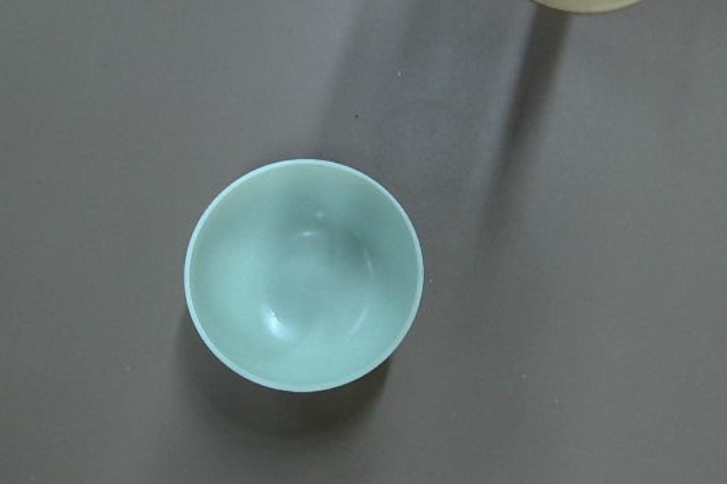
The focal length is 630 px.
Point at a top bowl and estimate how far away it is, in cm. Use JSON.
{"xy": [305, 259], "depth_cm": 41.5}
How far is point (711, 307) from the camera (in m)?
0.403
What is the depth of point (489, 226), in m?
0.420
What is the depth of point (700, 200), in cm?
41.8
